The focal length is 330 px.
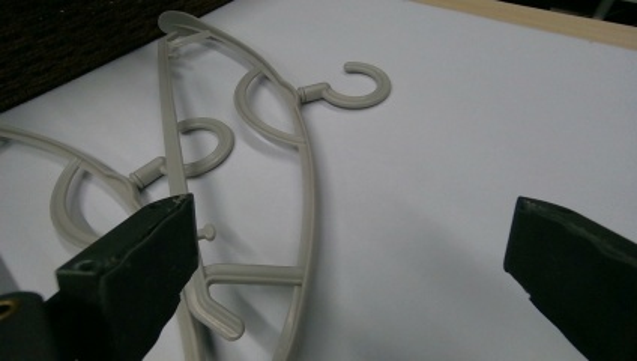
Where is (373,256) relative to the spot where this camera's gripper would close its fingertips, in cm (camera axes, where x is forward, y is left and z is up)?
(7.0, -2.2, -3.4)

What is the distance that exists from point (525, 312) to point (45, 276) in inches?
10.65

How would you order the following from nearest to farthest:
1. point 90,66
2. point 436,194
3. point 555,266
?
point 555,266
point 436,194
point 90,66

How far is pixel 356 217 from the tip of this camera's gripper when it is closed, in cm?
8.9

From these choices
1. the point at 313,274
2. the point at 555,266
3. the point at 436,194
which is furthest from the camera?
the point at 436,194

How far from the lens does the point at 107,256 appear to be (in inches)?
2.38

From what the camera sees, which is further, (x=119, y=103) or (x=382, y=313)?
(x=119, y=103)

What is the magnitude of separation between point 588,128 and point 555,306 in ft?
0.668

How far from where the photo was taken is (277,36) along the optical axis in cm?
34.8

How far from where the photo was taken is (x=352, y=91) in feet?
0.906

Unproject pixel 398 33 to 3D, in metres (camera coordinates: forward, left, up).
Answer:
(0.323, -0.081, 0.146)

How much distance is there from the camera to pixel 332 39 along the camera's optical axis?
0.330 m

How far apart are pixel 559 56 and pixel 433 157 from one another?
15.8 centimetres

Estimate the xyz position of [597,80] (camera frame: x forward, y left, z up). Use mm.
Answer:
(246, -213, 77)

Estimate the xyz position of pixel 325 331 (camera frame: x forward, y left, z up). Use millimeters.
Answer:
(161, -4, -74)

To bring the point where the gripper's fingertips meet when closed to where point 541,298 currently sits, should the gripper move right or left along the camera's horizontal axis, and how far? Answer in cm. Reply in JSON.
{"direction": "right", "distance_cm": 4.5}

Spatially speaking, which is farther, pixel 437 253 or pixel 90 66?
pixel 90 66

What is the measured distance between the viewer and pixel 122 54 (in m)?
0.361

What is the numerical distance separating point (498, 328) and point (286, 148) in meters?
0.170

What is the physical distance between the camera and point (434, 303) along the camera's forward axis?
163 mm

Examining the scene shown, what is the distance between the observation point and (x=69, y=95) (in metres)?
0.325

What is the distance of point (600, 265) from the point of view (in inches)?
2.53

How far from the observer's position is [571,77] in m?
0.252

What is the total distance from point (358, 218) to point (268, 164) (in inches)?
3.09

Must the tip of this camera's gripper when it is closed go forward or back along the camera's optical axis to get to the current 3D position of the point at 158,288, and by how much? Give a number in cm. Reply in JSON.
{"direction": "back", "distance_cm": 4.2}

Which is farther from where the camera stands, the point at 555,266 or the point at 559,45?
the point at 559,45

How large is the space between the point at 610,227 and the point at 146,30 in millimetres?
447
